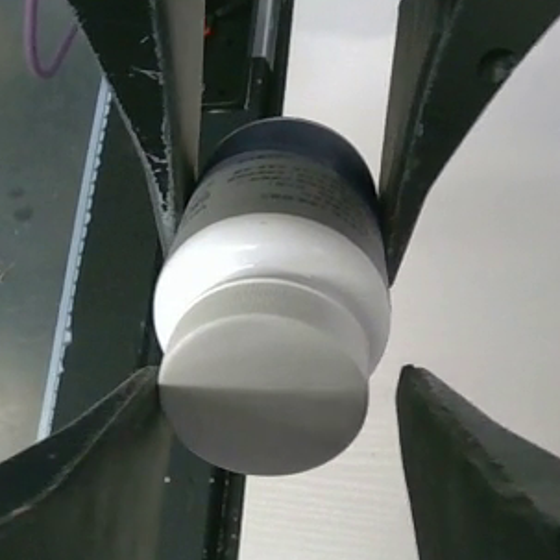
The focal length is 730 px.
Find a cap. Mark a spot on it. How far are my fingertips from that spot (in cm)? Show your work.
Where the fingertips would meet: at (283, 384), depth ≈ 14.9 cm
Cap: at (263, 379), depth ≈ 13.0 cm
Forward = object depth − fingertip depth = 13.0 − 14.9 = -1.9 cm
Right of the fingertips ≈ -0.3 cm
Down from the fingertips ≈ -0.3 cm
Total distance = √(forward² + right² + down²) = √((-1.9)² + (-0.3)² + (-0.3)²) = 1.9 cm
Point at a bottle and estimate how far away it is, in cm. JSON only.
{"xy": [270, 296], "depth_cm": 12.7}
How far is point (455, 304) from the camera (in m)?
0.443
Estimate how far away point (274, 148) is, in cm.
17.0
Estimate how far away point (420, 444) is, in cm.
13.0
